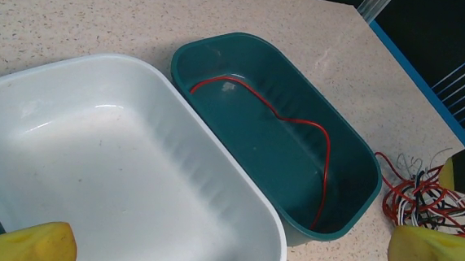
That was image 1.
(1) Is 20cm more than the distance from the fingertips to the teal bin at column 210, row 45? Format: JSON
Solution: {"answer": false}
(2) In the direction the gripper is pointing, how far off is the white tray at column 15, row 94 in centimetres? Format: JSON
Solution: {"answer_cm": 16.1}
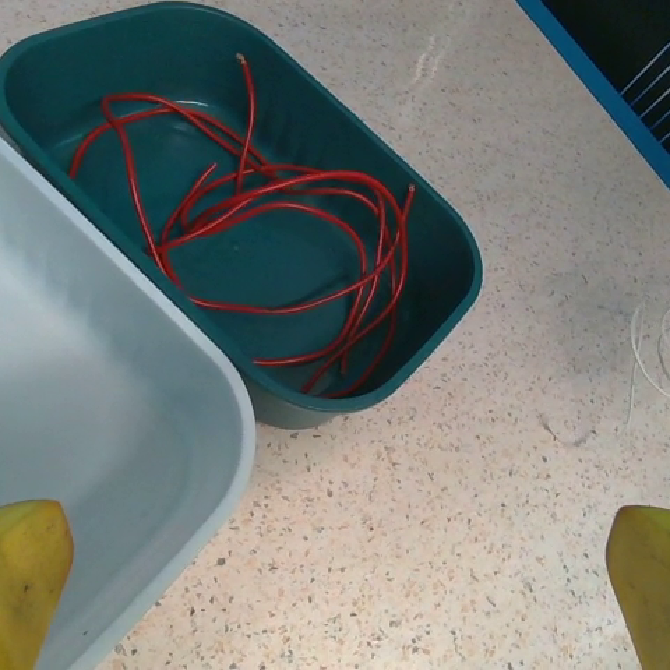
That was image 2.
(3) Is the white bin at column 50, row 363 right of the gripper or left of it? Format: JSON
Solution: {"answer": "left"}
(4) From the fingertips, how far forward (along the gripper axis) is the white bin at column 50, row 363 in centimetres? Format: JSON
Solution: {"answer_cm": 15.1}
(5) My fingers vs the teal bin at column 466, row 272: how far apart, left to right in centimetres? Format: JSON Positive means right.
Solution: {"right_cm": 7.0}
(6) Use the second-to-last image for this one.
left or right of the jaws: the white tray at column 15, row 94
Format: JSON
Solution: {"answer": "left"}
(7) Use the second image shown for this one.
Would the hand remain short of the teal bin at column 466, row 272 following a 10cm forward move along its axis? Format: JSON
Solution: {"answer": true}
